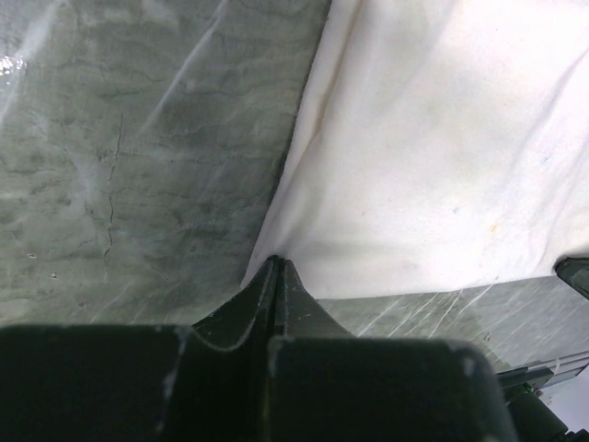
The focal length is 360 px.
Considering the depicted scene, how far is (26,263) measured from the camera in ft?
0.359

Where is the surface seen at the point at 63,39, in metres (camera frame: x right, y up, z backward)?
(-0.054, 0.043, -0.083)

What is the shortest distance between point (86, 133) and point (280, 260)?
0.256 ft

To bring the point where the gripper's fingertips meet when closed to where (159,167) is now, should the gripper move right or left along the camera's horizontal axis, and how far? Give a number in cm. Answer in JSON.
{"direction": "left", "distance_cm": 3.5}

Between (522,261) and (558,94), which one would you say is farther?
(522,261)

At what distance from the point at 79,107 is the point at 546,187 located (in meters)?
0.215

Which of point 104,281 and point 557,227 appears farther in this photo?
point 557,227

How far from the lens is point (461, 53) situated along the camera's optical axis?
125 millimetres

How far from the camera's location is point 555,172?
18.6 cm

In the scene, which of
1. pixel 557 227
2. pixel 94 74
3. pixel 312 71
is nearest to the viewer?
pixel 94 74

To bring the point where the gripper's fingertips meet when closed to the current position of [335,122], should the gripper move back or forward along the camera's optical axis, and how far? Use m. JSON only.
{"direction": "back", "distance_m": 0.028}

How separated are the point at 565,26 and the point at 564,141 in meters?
0.060

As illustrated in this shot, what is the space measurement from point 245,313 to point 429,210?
0.108m

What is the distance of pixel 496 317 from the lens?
306 millimetres

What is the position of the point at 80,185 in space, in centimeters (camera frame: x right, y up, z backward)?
(-6.2, 1.1, -10.3)

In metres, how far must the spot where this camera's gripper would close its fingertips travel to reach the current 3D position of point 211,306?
0.034

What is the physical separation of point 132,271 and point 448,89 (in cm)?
13.2

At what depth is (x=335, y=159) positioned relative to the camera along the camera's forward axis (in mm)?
129

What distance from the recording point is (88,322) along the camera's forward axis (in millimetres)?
132

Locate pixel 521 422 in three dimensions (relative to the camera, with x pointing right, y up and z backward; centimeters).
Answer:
(27.0, -23.5, -42.1)

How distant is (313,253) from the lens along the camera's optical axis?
15.2 cm

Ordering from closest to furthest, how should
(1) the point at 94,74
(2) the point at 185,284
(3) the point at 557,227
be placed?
(1) the point at 94,74 < (2) the point at 185,284 < (3) the point at 557,227

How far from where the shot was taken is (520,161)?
168 mm

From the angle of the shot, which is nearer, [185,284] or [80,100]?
[80,100]

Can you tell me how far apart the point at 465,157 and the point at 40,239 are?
6.30 inches

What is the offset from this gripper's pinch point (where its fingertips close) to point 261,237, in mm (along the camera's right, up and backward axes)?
(-6, 12, 7)

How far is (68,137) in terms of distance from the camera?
0.312 ft
